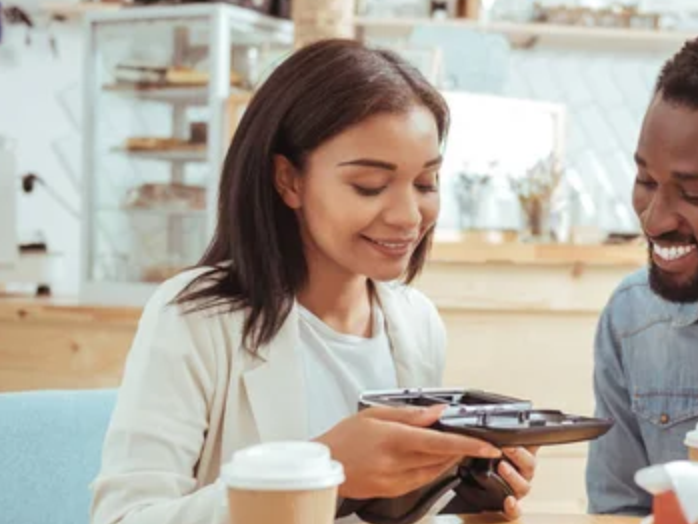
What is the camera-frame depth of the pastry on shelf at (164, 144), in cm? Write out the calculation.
Edge pixels: (123, 144), (205, 144)
Physical span across the line of sight ≈ 31.0 cm
Span in the image = 205 − 123 = 82 px
Focal length ≈ 1220 px
Depth = focal length × physical span / span in the image = 1220 × 31.0 / 82 = 461.2 cm
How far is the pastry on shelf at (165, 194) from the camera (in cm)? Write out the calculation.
Edge pixels: (127, 196), (205, 196)
Physical span across the line of sight ≈ 29.7 cm
Span in the image = 205 − 127 = 78 px
Depth = focal length × physical span / span in the image = 1220 × 29.7 / 78 = 464.5 cm
